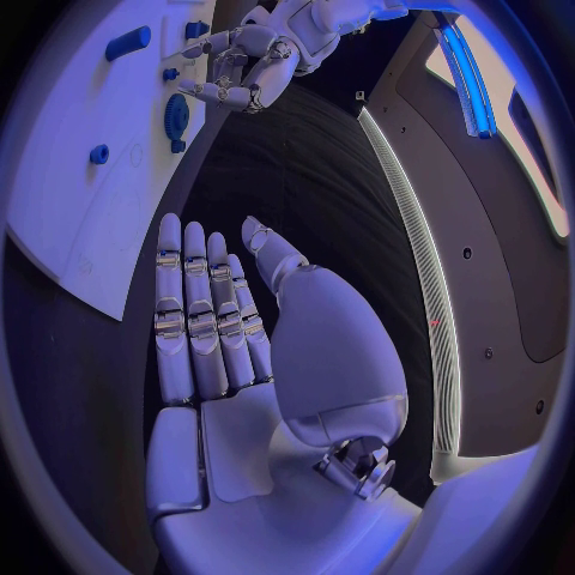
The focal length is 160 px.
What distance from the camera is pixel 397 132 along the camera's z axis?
4.936 ft

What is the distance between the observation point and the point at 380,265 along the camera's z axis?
3.502ft

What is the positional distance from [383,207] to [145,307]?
186.9cm

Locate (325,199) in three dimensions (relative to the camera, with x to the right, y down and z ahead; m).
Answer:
(0.270, -0.451, 0.957)

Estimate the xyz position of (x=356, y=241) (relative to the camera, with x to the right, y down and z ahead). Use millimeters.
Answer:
(490, -244, 994)

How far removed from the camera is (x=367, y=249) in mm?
1030

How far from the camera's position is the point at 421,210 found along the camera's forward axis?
136.6 cm

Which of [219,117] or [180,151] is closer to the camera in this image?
[180,151]

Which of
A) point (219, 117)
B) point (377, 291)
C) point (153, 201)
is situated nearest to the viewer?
point (153, 201)

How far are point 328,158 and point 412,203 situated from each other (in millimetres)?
1226

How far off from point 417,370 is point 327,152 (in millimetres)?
1663

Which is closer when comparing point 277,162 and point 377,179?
point 277,162

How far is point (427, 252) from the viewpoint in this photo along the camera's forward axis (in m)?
1.34

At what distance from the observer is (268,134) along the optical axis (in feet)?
2.94

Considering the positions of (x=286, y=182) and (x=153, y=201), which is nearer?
(x=153, y=201)

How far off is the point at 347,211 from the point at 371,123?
7.156 ft

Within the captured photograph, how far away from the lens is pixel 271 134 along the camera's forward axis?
2.976 feet

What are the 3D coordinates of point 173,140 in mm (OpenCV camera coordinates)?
(-175, -186, 178)

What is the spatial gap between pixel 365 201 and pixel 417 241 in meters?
0.87

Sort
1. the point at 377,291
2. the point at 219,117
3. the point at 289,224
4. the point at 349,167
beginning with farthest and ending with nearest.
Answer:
the point at 349,167, the point at 377,291, the point at 289,224, the point at 219,117

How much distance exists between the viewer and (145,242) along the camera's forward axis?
0.654ft

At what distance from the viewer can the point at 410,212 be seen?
4.936ft

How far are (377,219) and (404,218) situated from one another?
762 millimetres
